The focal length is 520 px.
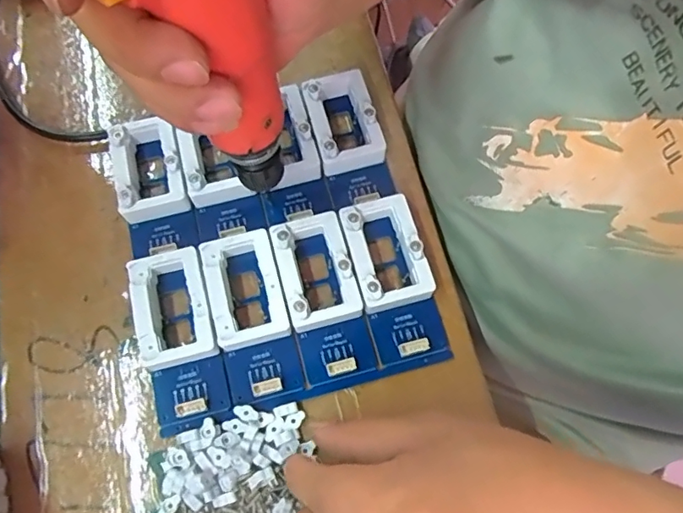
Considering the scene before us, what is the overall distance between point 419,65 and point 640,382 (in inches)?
9.73

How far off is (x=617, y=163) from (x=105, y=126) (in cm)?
29.0

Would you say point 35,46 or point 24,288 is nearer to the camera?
point 24,288

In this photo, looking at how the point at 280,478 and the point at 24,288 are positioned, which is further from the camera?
the point at 24,288

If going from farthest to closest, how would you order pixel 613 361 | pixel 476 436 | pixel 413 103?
pixel 413 103, pixel 613 361, pixel 476 436

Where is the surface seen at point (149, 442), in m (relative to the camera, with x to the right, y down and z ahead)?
(-0.103, 0.099, 0.271)

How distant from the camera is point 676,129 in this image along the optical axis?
0.217 metres

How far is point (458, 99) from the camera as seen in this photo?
30.8 centimetres

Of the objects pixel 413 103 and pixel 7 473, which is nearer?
pixel 7 473

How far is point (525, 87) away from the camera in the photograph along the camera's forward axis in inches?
10.81

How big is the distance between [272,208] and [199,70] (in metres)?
0.148

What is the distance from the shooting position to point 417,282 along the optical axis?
28.4 centimetres

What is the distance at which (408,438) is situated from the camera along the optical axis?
0.232 m

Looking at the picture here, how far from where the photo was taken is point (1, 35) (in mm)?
351

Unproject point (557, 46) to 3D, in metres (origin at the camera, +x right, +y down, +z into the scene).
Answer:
(0.109, -0.106, 0.264)

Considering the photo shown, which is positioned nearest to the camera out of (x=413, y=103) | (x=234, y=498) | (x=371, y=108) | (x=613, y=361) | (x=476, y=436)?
(x=476, y=436)

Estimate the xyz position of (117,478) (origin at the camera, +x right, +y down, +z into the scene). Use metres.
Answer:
(-0.117, 0.116, 0.265)

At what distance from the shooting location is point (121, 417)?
0.903ft

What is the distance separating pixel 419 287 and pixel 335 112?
0.132m

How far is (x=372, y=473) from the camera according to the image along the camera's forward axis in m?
0.212

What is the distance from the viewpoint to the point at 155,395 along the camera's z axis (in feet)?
0.904

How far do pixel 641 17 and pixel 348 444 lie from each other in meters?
0.234

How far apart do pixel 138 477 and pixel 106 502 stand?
0.019 m
